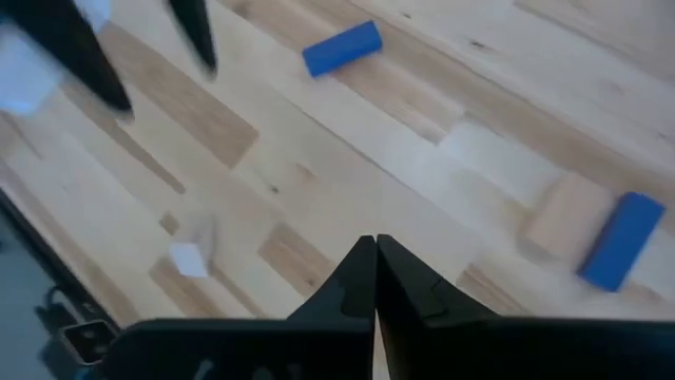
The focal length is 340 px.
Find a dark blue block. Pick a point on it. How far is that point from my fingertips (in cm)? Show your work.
Where the fingertips would meet: at (374, 250), depth ~ 10.9 cm
Dark blue block: at (629, 227), depth ~ 24.8 cm
Ahead = object depth - fingertip depth = 24.8 - 10.9 = 13.9 cm
Right of the fingertips ~ 20.1 cm
Down from the fingertips ~ 0.7 cm
Total distance = sqrt(ahead**2 + right**2 + down**2) = sqrt(13.9**2 + 20.1**2 + 0.7**2) = 24.4 cm
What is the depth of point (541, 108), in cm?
29.5
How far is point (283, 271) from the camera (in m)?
0.308
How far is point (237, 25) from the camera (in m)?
0.374
